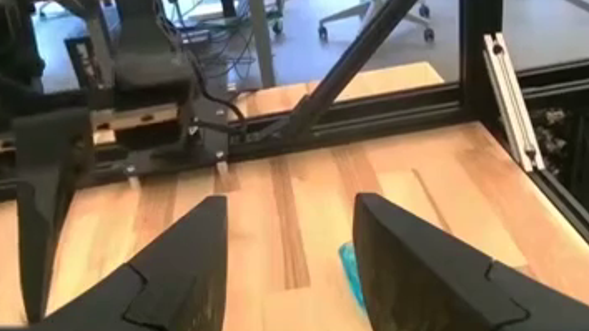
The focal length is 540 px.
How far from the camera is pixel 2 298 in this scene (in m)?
0.499

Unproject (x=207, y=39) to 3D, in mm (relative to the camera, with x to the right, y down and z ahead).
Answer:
(-462, -665, 2764)

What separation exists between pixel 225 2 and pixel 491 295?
10.539 feet

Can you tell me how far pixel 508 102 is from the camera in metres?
0.582

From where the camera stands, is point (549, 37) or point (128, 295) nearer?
point (128, 295)

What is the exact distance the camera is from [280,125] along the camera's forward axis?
2.121ft

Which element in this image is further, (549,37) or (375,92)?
(549,37)

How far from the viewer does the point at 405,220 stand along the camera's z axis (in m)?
0.094

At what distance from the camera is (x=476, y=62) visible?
613mm

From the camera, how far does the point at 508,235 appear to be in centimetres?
49.3

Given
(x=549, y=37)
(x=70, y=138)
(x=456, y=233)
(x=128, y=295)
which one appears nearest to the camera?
(x=128, y=295)

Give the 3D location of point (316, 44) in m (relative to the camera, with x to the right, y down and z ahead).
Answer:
(0.121, -0.685, 3.011)

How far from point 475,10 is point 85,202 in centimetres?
48.6

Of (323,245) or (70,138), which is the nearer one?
(70,138)

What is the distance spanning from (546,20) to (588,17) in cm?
20.0

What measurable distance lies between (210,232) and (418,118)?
590mm

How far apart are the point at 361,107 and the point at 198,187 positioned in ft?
0.739

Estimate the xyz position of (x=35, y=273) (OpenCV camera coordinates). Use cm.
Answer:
(-9.3, 3.9, 18.8)

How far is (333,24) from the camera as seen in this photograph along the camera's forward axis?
326.1cm

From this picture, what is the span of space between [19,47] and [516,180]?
0.487 metres

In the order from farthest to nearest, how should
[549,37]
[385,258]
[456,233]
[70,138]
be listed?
[549,37] > [456,233] > [70,138] > [385,258]

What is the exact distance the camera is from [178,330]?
6.2cm

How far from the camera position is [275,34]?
326.1 cm
